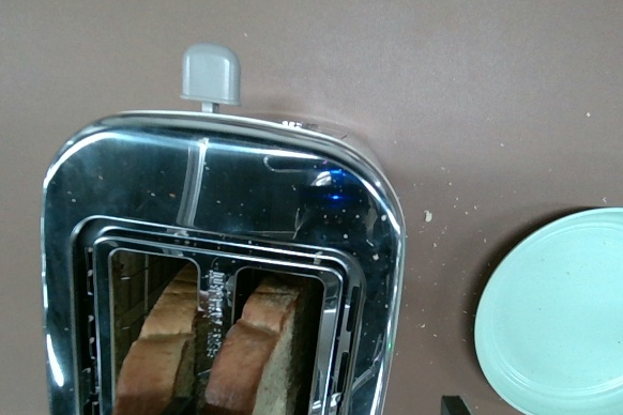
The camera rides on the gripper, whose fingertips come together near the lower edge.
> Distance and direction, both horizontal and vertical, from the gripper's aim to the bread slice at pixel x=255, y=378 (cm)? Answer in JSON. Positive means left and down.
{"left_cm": 2.1, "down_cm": -1.9}
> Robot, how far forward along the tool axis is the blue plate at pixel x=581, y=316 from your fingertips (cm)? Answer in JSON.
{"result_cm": 19.4}
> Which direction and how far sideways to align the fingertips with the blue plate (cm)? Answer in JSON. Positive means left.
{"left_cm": -21.5}
